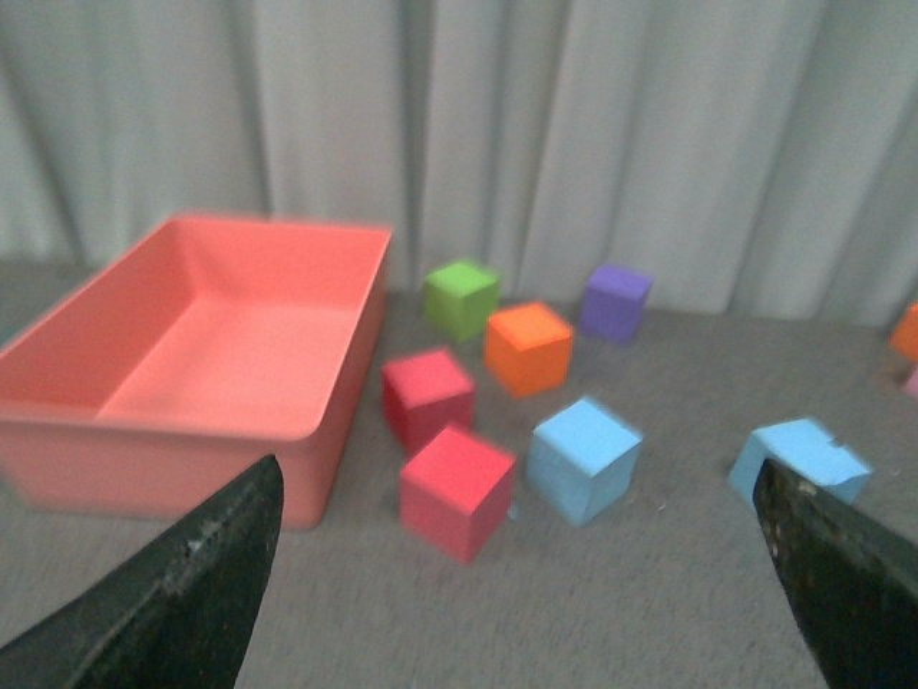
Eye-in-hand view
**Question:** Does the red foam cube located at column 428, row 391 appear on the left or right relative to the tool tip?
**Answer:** left

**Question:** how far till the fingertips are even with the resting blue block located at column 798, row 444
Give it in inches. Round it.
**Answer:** 10

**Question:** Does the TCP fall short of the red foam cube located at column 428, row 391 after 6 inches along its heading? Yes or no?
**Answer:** Yes

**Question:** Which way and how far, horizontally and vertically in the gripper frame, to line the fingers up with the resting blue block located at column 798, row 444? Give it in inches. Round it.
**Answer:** right 10 and down 8

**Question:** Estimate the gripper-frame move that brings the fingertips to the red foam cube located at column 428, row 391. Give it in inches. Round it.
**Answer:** left 1, down 7 and forward 12

